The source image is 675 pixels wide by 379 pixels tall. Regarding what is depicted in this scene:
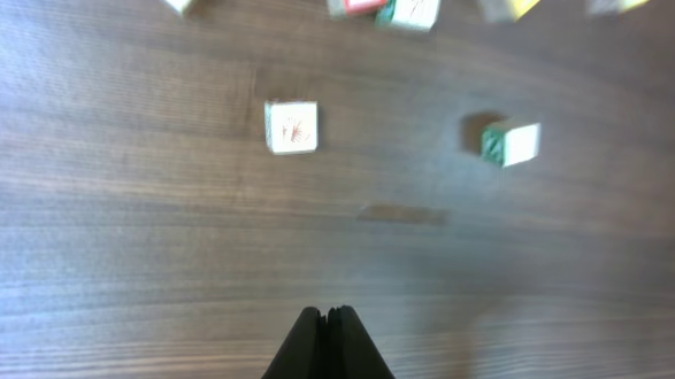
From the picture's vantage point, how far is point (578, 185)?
0.388 metres

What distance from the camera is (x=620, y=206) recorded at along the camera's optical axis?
0.421m

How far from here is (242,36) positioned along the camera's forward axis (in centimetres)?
24.3

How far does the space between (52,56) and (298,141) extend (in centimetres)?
15.1

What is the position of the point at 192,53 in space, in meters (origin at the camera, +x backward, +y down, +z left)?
(-0.236, -0.087, 0.092)

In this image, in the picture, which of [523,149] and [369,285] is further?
[369,285]

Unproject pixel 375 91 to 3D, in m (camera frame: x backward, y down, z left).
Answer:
(-0.284, -0.074, -0.029)

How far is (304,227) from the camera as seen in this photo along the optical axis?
30.0 centimetres

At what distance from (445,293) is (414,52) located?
23.3 cm

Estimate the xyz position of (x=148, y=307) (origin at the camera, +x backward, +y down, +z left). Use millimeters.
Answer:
(-278, 89, 143)

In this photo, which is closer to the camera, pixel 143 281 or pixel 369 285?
pixel 143 281

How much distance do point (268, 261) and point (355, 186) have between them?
9.3 cm

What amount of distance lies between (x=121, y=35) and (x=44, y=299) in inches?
7.35

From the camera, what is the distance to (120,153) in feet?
0.787

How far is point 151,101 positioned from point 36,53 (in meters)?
0.064

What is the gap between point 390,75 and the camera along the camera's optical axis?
0.932 feet

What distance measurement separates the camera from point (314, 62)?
263mm

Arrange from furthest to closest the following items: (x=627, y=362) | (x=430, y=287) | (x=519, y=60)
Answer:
(x=627, y=362)
(x=430, y=287)
(x=519, y=60)

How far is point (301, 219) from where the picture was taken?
297 millimetres

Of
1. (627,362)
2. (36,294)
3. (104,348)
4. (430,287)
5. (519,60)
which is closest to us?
(36,294)

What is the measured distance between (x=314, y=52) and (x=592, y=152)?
0.306m

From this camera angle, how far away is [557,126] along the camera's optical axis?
0.354 m

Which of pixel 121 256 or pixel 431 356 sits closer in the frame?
pixel 121 256
